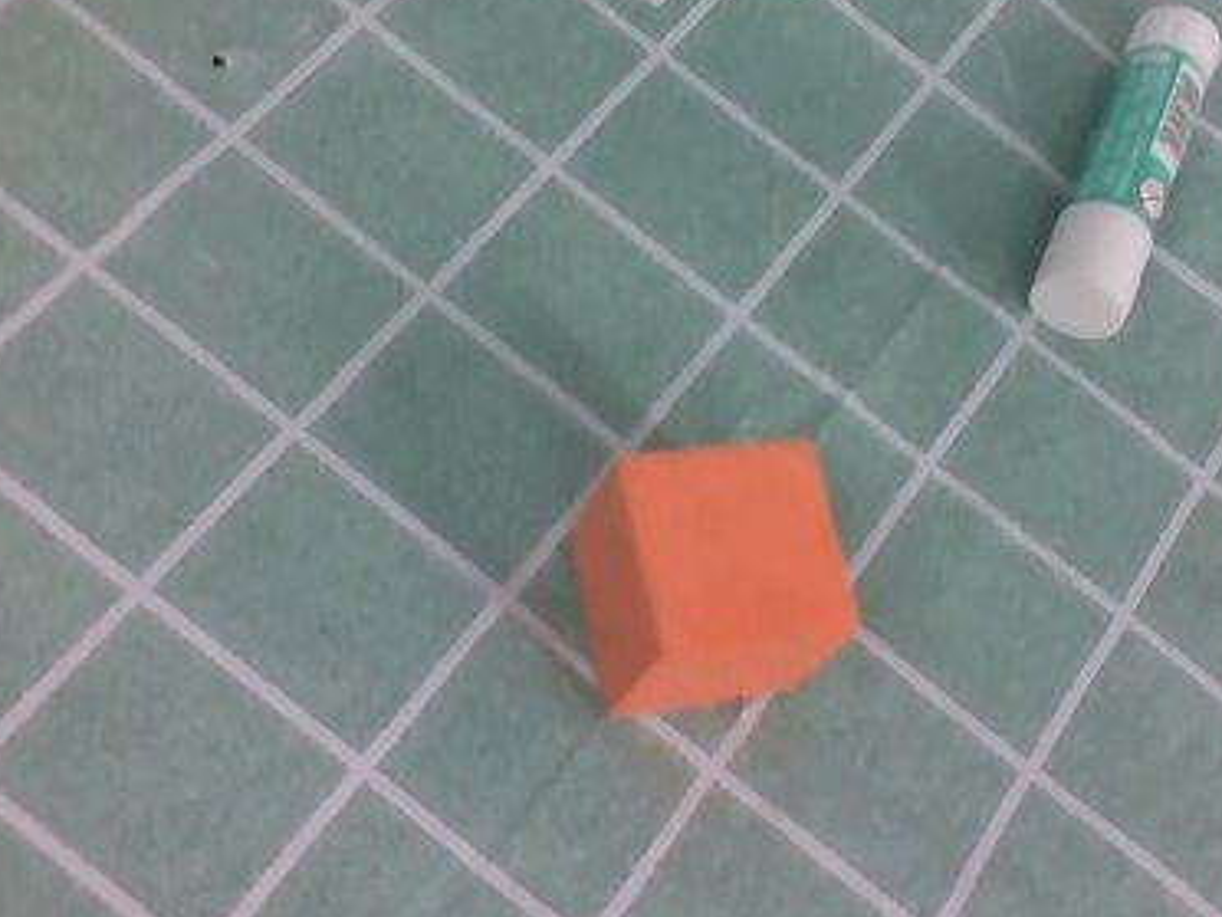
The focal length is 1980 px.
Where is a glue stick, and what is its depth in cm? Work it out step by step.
Pixel: (1095, 261)
Opposite edges: (1086, 156), (1172, 187)
Size in pixels = sqrt((1172 - 1086)^2 + (187 - 156)^2) = 91 px
Physical size ≈ 2.0 cm
Depth = focal length * physical size / size in pixels = 1980 * 2.0 / 91 = 43.5 cm
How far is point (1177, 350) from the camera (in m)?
0.434
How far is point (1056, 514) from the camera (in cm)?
40.5
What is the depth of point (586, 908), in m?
0.340
